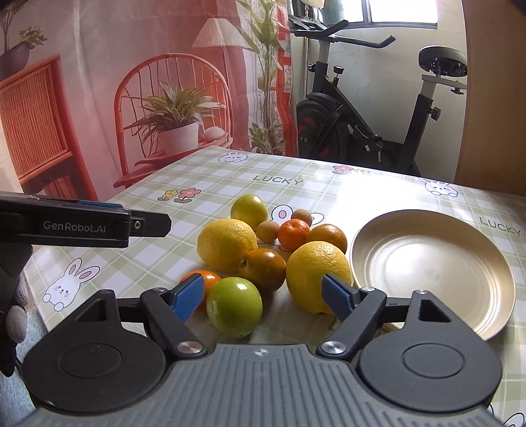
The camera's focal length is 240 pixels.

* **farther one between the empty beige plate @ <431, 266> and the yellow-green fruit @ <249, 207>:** yellow-green fruit
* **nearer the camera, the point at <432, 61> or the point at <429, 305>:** point at <429, 305>
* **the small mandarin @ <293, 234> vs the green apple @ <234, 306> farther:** small mandarin
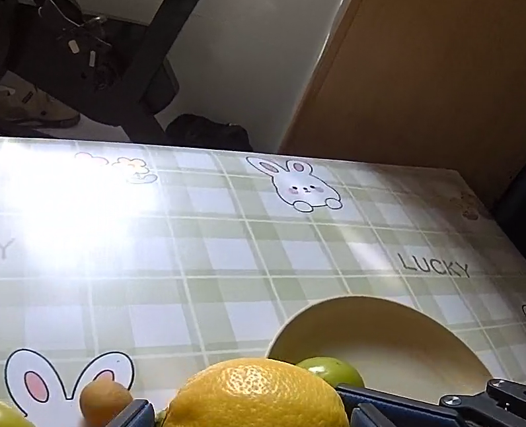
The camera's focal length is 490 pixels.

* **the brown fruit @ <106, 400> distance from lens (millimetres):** 223
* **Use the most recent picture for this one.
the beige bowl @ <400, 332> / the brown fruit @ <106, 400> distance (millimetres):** 217
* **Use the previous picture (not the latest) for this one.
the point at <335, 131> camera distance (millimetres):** 1163
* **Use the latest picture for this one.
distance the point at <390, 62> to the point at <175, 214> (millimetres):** 371
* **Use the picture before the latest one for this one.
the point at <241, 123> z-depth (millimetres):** 915
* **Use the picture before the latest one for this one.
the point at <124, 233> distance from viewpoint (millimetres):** 131
